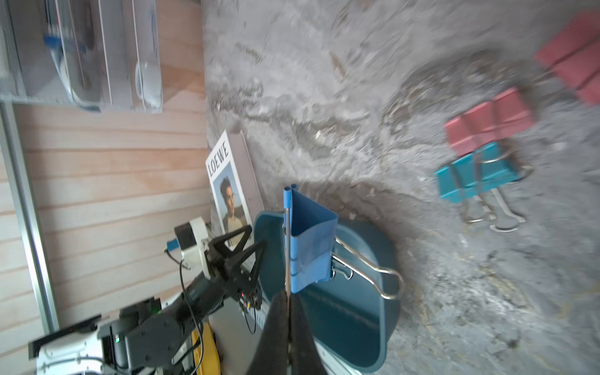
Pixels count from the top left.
### Now determine: the spot at (534, 112) or the spot at (284, 312), which is farther from the camera? Use a full sentence.
Out of the spot at (534, 112) and the spot at (284, 312), the one further from the camera is the spot at (534, 112).

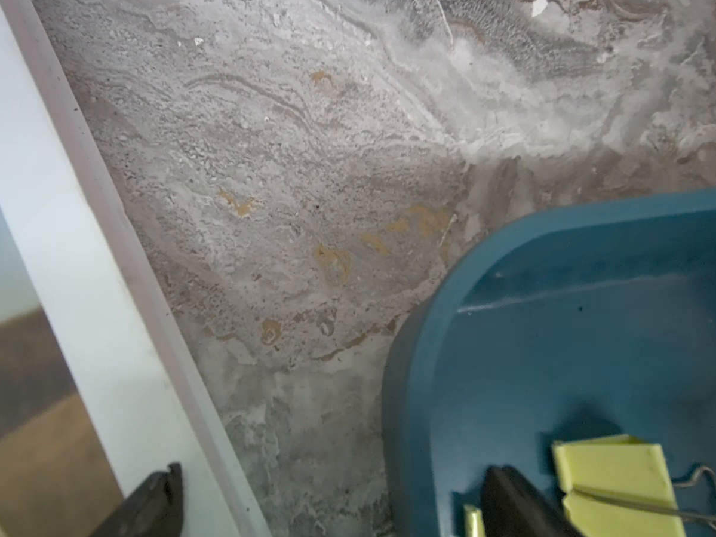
### Now determine: the spot at (169, 43) or the spot at (21, 322), which is farther from the camera? Use a full sentence.
Out of the spot at (169, 43) and the spot at (21, 322), the one further from the camera is the spot at (169, 43).

